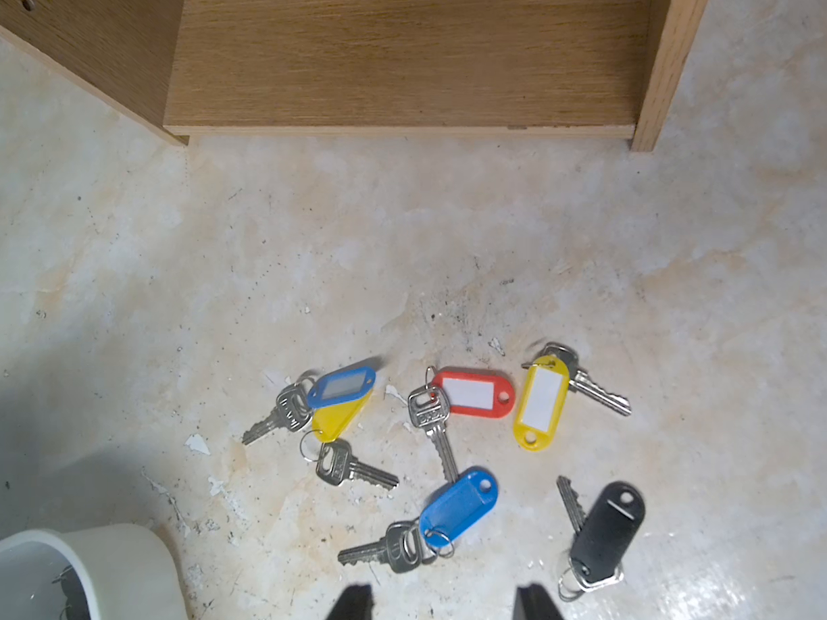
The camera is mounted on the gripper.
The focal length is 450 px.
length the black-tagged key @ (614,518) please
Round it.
5cm
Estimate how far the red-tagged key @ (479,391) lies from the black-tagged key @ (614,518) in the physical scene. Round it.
9cm
